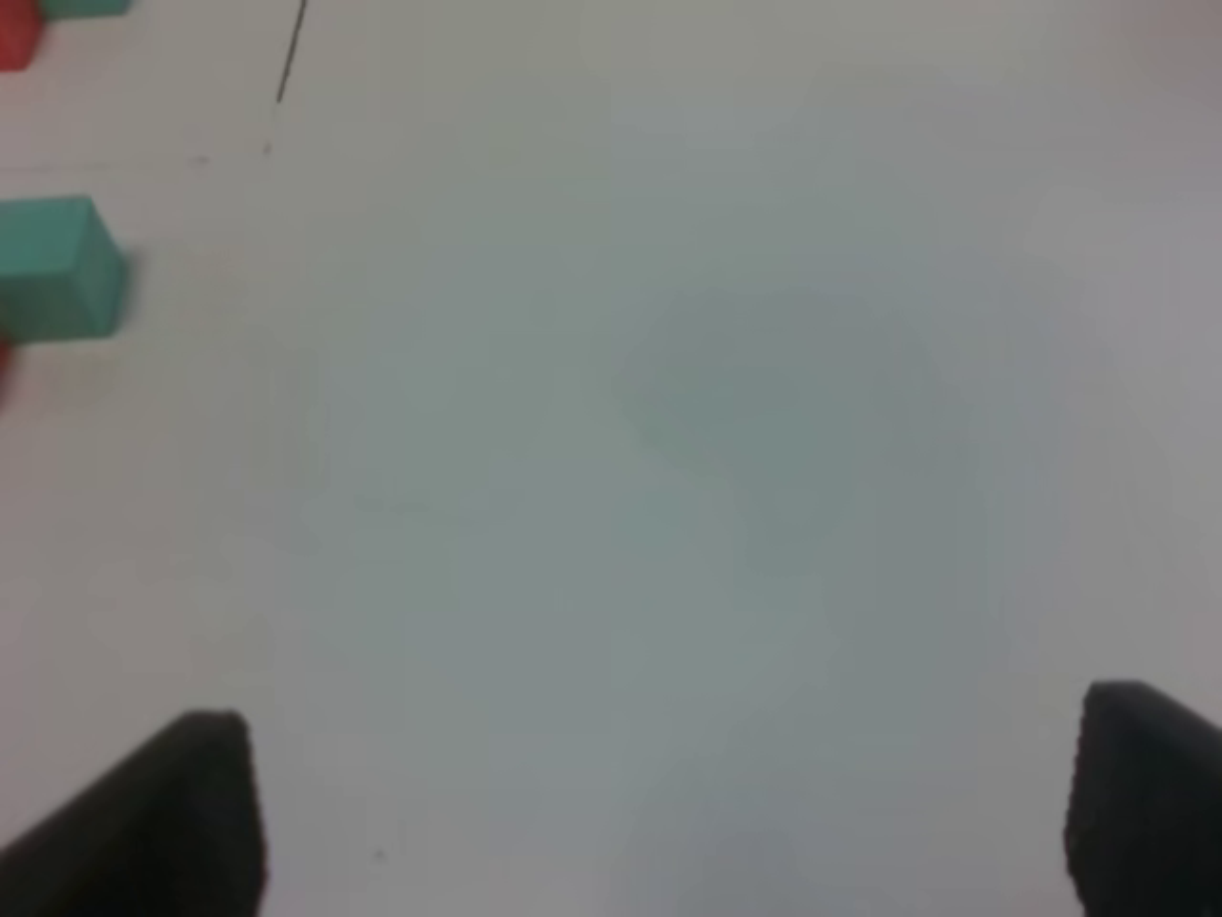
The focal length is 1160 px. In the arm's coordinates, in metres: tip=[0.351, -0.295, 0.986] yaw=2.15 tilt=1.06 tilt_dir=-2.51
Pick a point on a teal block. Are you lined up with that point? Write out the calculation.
Teal block: pixel (62, 268)
Going straight down, the gripper lands: below the picture
Gap right in the picture: about -0.216 m
Gap up in the picture: about 0.280 m
Picture right, in the arm's axes = (cos(yaw), sin(yaw)) = (cos(2.15), sin(2.15)) = (-0.547, 0.837)
Picture up, in the arm's axes = (-sin(yaw), cos(yaw)) = (-0.837, -0.547)
Move = gap right * picture right + gap up * picture up = -0.216 * (-0.547, 0.837) + 0.280 * (-0.837, -0.547) = (-0.116, -0.334) m
New position = tip + move = (0.351, -0.295) + (-0.116, -0.334) = (0.235, -0.629) m
Length of the move = sqrt((-0.116)^2 + (-0.334)^2) = 0.354 m
Lined up (within 0.02 m)? 0.354 >= 0.02, so no
